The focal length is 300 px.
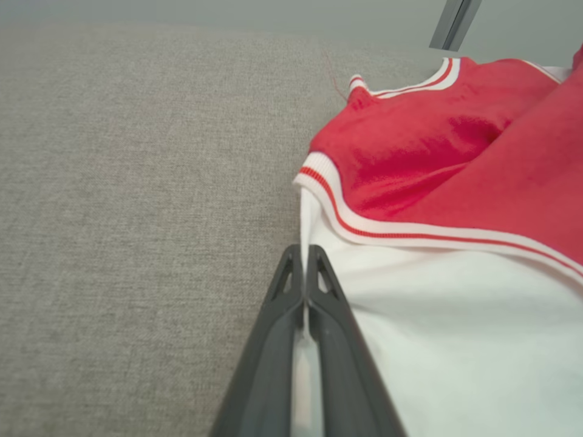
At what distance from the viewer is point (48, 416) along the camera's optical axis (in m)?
0.089

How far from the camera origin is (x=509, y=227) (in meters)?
0.131

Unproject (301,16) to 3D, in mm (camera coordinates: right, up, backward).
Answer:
(18, 353, -530)

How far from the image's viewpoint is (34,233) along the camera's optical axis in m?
0.126

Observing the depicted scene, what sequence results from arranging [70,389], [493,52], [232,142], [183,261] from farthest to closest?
[493,52] → [232,142] → [183,261] → [70,389]

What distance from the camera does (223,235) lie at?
129 mm

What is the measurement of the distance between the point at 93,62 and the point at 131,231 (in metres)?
0.169

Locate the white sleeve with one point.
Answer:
(470, 340)

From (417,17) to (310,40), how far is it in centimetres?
37.8

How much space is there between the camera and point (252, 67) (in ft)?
0.743

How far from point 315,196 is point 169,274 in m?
0.066

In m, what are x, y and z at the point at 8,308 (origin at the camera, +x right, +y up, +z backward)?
(-0.101, -0.032, -0.107)

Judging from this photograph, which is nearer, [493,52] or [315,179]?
[315,179]

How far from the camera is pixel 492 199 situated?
0.462 feet

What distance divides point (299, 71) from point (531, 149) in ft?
0.529

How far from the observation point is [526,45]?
1.819 ft

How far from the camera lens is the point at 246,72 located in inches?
8.67

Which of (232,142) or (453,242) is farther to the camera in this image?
(232,142)
